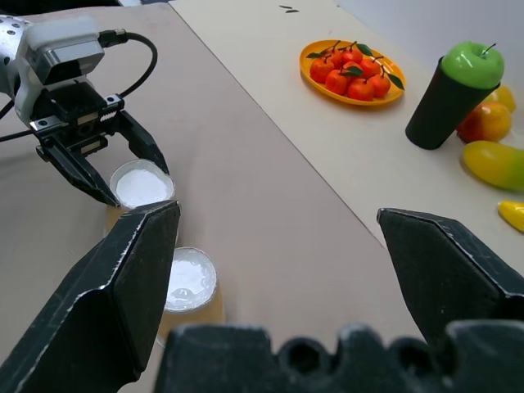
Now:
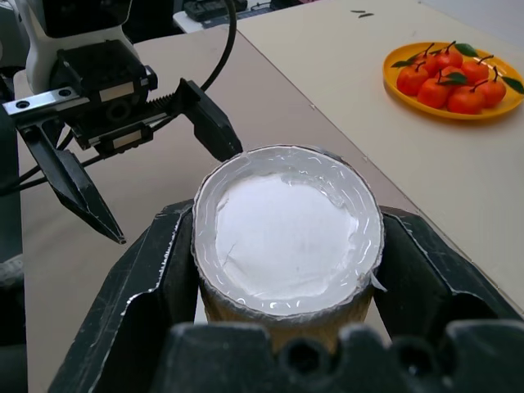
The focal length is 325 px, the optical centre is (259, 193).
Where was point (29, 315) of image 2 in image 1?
out of view
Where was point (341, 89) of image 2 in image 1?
[263, 72]
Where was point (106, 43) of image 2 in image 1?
moved
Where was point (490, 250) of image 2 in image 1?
[364, 201]
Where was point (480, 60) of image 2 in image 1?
[374, 59]
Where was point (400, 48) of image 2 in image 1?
[315, 43]
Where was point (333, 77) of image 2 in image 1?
[258, 61]
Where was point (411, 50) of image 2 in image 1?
[323, 45]
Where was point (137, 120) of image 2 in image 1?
moved
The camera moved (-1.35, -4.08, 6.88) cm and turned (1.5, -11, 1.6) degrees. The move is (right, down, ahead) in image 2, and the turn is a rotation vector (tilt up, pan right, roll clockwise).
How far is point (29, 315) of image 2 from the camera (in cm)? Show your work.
In image 1: out of view, so can't triangulate
Depth ≈ 27.8 cm
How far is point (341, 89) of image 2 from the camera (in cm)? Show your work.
In image 1: (263, 72)
Lens distortion: small
Without the rotation = (263, 72) rotated by (-1.5, 11, -1.6) degrees = (323, 78)
Shift in x = 323 − 341 = -18 px
Pixels from centre = 323 − 259 = 64 px
Depth = (focal length × move right − pixels from centre × move ahead) / shift = (325 × (-1.35) − 64 × 6.88) / (-18) = (-438.75 − 440.32) / (-18) = -879.07 / (-18) = 48.8 cm
